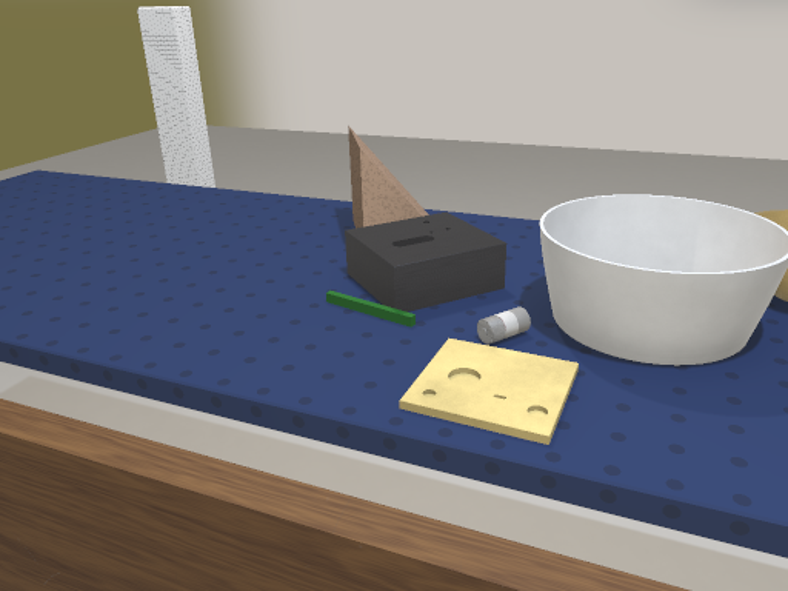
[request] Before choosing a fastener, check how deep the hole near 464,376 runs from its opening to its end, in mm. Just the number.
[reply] 6
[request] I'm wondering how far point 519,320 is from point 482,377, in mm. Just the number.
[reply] 101
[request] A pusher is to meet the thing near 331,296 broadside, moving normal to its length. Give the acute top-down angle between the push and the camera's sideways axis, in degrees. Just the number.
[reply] 54
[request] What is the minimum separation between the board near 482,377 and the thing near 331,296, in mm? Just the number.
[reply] 55
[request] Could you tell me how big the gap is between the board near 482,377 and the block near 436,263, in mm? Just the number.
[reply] 87
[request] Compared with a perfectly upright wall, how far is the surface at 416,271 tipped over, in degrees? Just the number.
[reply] 1
